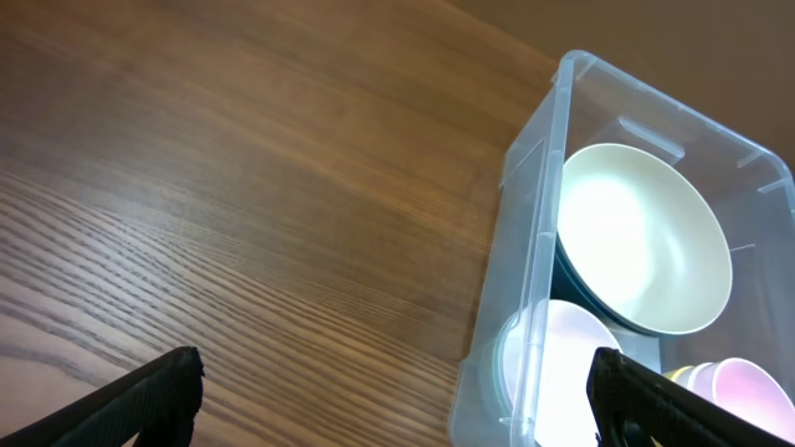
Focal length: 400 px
- Distance the end effector must still advance to come level with the pink cup near (x=729, y=383)?
- Approx. 13.4 cm.
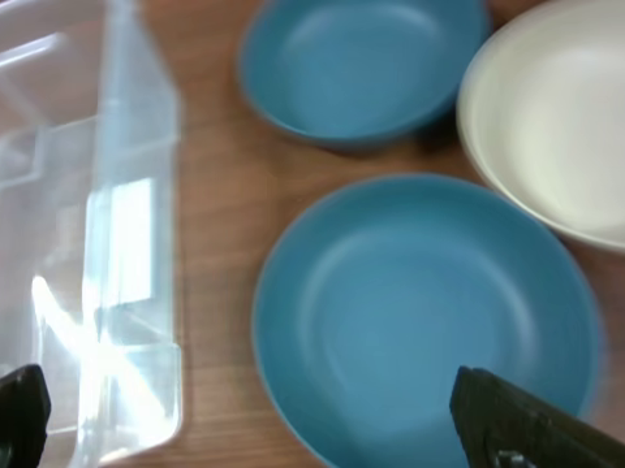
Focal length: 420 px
- Distance the end effector must still advance to come level with the light blue bowl near (x=418, y=281)?
- Approx. 20.1 cm.
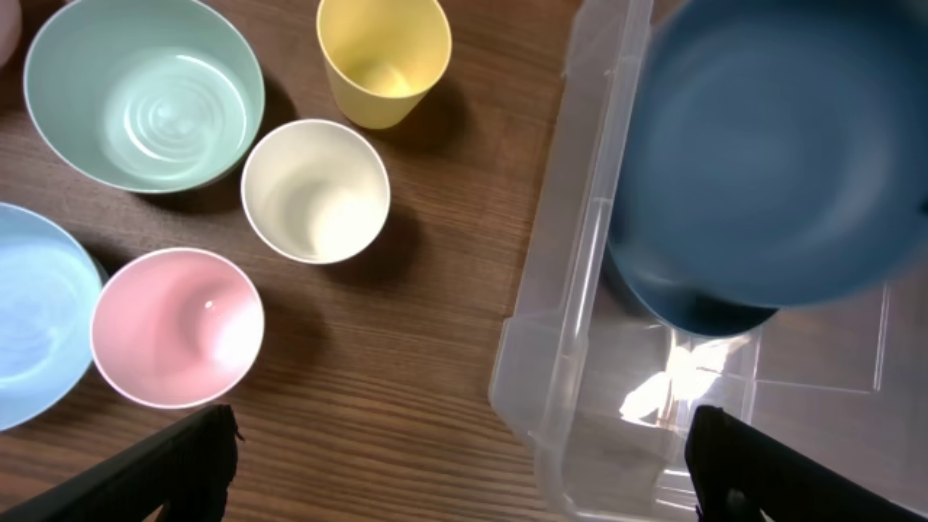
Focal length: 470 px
- Distance the end effector must still advance to come level with the pink cup near (x=179, y=316)?
- Approx. 17.8 cm.
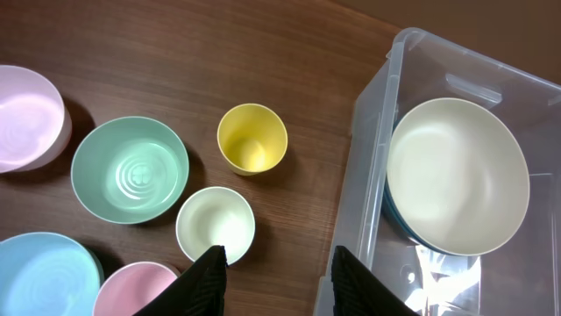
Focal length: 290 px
- Distance the end effector must still advance to come level with the yellow cup near (x=252, y=130)?
- Approx. 27.7 cm.
